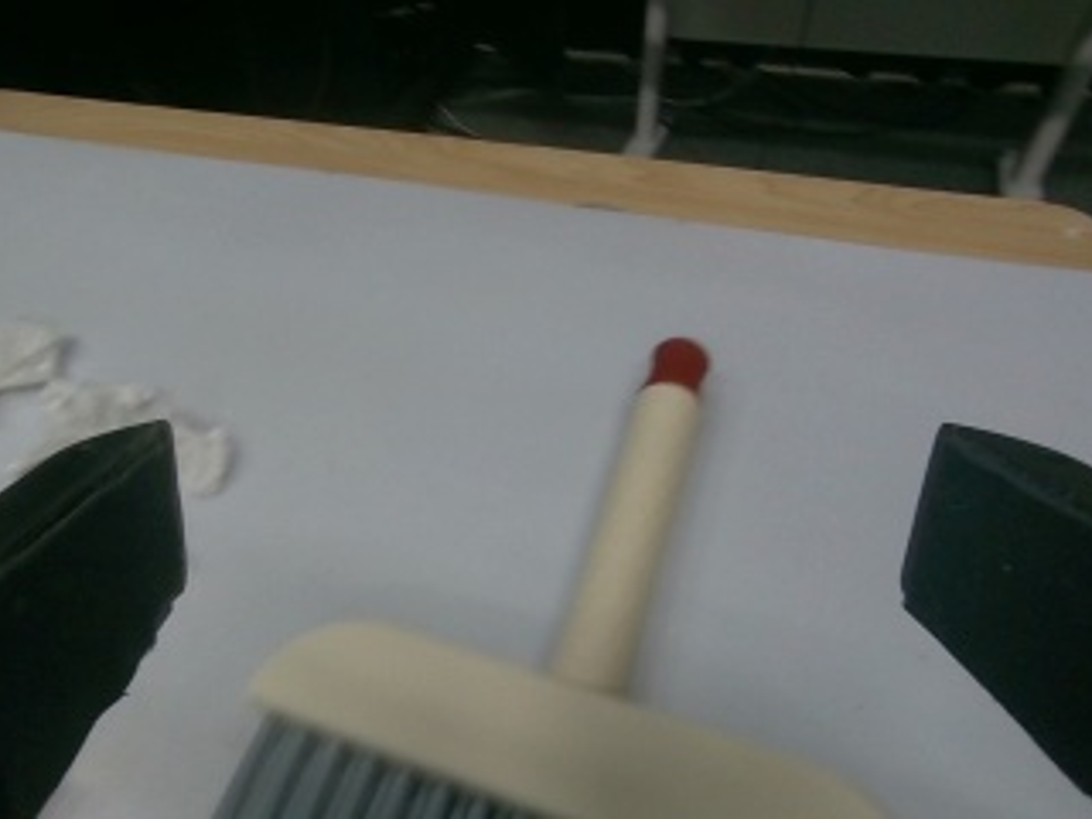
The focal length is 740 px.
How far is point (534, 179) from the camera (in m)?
0.448
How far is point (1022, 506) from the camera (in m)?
0.073
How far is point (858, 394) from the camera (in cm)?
27.8
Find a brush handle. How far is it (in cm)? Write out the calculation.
Position in the image: (595, 656)
Endpoints: (602, 503), (670, 525)
Size in the image = √((670 − 602)² + (525 − 503)²) = 71 px
Actual size ≈ 2.2 cm
Distance from the camera = focal length × actual size ÷ size in the image = 740 × 2.2 ÷ 71 = 22.9 cm
